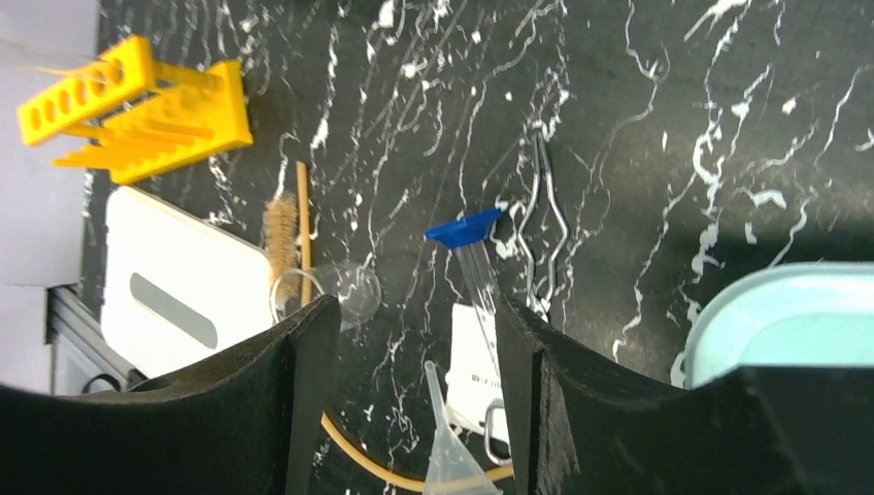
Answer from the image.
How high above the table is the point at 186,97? 0.9 in
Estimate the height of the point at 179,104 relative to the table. 1.0 in
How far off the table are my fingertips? 6.8 in
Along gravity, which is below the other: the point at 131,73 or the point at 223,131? The point at 223,131
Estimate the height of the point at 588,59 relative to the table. 0.0 in
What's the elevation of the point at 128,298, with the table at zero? 0.6 in
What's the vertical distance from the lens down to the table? 11.7 in
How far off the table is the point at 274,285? 0.7 in
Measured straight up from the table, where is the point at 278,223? 0.8 in
